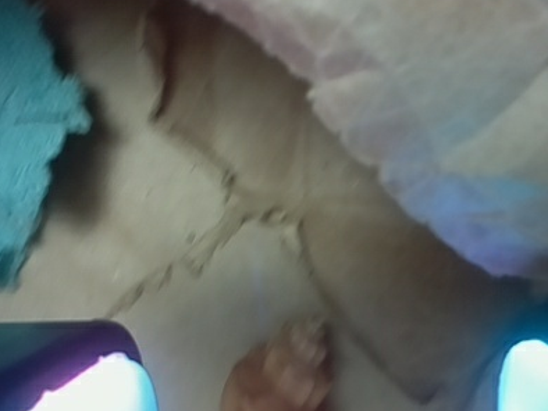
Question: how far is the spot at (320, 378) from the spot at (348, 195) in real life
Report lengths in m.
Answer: 0.054

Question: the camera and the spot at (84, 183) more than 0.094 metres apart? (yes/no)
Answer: yes

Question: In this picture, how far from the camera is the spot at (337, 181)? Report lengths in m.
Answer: 0.142

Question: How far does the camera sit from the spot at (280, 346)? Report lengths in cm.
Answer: 12.4

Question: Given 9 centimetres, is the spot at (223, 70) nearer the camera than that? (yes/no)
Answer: no

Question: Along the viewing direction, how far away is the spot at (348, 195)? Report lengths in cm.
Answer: 14.2

